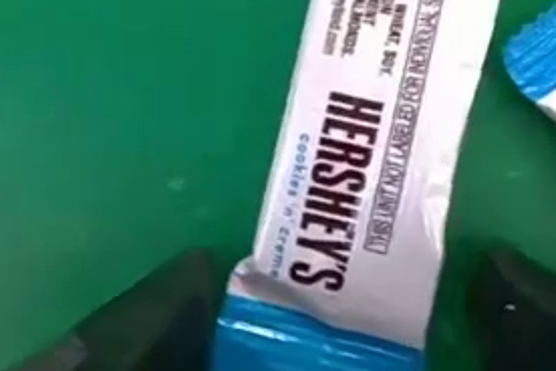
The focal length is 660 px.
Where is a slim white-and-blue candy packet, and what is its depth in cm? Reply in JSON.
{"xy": [327, 311], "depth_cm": 10.8}
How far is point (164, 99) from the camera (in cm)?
11.9
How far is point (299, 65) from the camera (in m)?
0.111
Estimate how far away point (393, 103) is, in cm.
10.9
